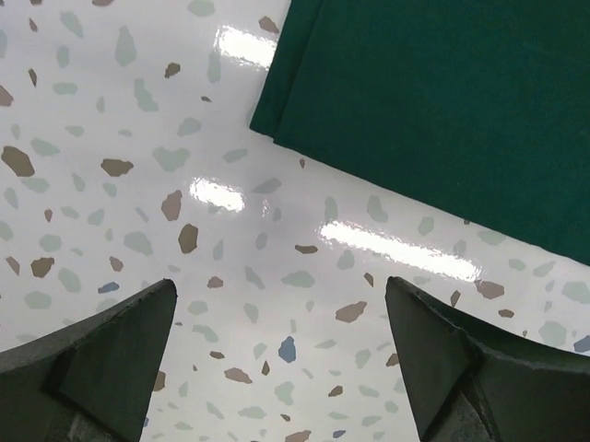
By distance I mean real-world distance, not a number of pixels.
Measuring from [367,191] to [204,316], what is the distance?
139 mm

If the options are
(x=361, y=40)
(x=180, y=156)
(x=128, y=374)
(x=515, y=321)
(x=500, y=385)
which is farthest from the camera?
(x=515, y=321)

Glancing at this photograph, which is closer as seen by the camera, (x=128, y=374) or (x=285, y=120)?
(x=128, y=374)

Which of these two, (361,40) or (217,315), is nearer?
(361,40)

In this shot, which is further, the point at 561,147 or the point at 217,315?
the point at 217,315

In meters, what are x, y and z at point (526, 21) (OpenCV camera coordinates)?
(0.113, -0.101, 0.178)

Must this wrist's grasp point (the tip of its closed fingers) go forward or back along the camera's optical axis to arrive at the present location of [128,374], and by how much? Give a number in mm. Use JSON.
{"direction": "back", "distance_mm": 44}

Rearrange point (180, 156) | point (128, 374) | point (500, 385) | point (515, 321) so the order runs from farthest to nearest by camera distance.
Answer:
1. point (515, 321)
2. point (180, 156)
3. point (128, 374)
4. point (500, 385)

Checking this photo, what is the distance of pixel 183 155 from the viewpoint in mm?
212

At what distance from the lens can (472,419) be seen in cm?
7.8

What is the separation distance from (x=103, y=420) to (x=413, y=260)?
182 millimetres

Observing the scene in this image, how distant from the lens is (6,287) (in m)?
0.25

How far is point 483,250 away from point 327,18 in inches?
6.35

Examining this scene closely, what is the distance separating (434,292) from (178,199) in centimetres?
17.3

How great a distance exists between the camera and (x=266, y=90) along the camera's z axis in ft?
0.64

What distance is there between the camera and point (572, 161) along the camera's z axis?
0.20 metres

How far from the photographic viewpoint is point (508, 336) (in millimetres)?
85

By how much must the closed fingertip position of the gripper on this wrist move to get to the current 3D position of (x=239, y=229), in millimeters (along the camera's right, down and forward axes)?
(-30, -21, 76)

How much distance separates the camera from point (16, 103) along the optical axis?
8.15 inches

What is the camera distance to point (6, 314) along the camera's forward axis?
0.26m

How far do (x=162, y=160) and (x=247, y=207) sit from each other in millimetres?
57

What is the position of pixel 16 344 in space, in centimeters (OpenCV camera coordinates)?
(-21.1, 9.0, 26.3)

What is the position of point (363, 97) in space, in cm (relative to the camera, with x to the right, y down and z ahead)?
(3.4, -6.9, 19.4)

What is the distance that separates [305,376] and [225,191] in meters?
0.14

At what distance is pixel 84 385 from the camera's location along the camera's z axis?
0.08 meters

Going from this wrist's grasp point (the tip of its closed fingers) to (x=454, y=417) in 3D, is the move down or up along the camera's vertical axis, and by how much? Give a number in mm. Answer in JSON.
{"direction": "down", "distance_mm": 23}

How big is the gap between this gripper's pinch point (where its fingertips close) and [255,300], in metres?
0.10
